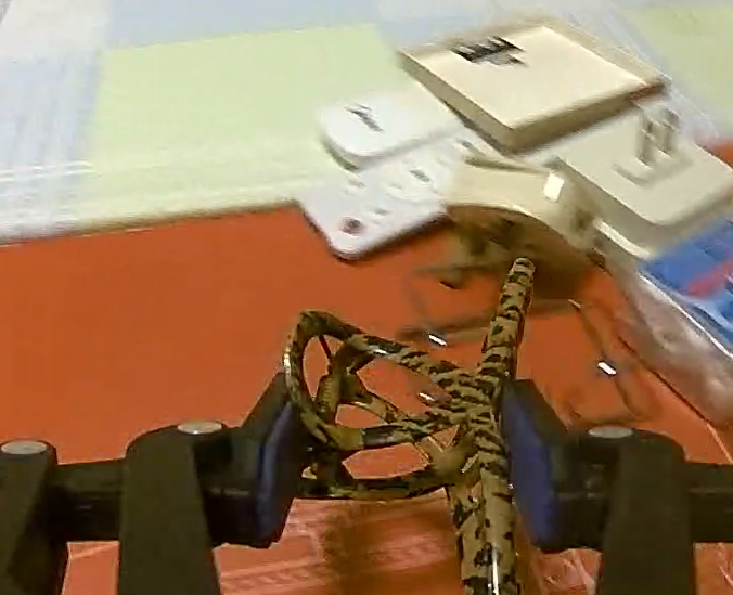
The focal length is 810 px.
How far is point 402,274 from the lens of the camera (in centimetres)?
28.5

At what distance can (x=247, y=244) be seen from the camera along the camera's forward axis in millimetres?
296

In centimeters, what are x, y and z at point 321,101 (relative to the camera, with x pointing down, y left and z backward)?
(-8.9, 2.1, -36.2)

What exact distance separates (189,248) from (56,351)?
0.064 meters

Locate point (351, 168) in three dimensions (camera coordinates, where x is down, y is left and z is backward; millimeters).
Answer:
(-52, 6, -326)

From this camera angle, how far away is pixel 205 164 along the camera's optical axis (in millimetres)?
329

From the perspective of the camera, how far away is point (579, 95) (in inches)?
13.02

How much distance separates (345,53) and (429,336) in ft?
0.616

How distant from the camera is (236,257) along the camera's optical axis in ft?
0.955

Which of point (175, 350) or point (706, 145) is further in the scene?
point (706, 145)

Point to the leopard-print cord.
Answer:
(429, 409)

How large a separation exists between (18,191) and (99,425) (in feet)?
0.420

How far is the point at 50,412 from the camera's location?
24.1cm

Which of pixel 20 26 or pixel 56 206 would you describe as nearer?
pixel 56 206

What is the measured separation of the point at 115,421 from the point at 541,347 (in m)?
0.138

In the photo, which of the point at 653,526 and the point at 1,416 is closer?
the point at 653,526

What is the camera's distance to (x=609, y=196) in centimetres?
27.8

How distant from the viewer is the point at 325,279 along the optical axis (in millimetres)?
284
